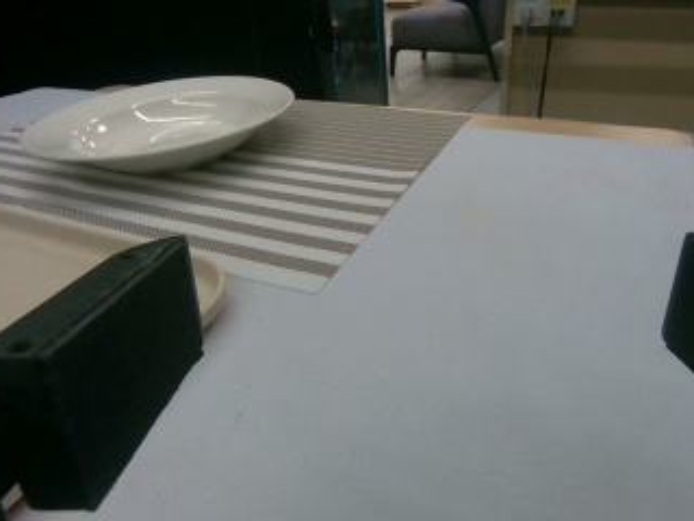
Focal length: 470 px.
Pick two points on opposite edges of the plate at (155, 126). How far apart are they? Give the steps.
Real span ≈ 19.1 cm
Edges: (23, 147), (285, 109)
Span in pixels = √((285 - 23)² + (147 - 109)²) = 265 px
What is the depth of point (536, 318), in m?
0.215
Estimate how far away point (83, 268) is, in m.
0.262
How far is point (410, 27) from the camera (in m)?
3.062
